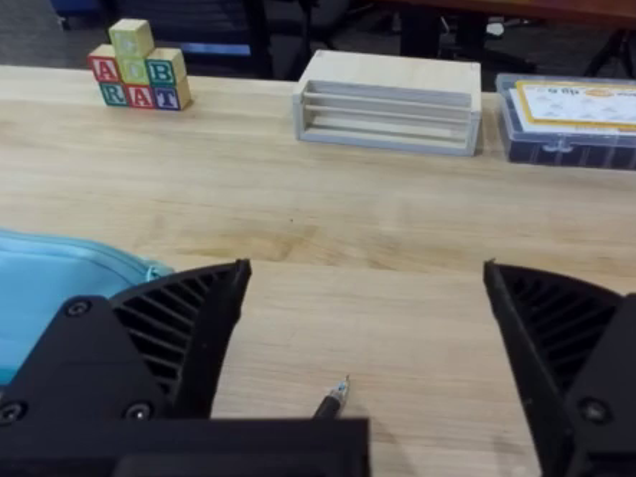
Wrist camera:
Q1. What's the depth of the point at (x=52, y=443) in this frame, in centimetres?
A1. around 10.6 cm

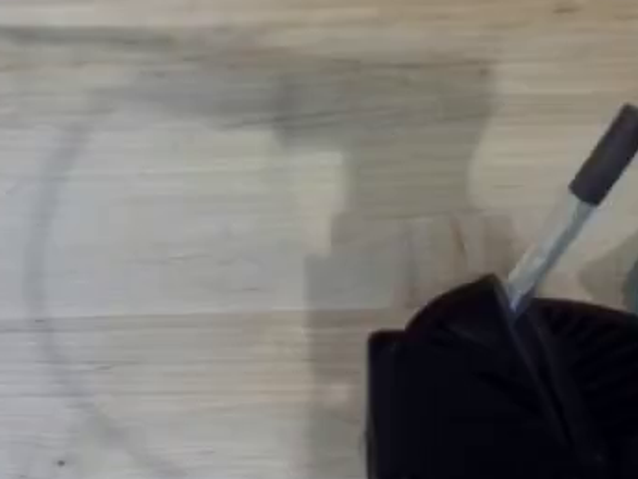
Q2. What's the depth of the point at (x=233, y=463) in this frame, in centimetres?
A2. around 34.4 cm

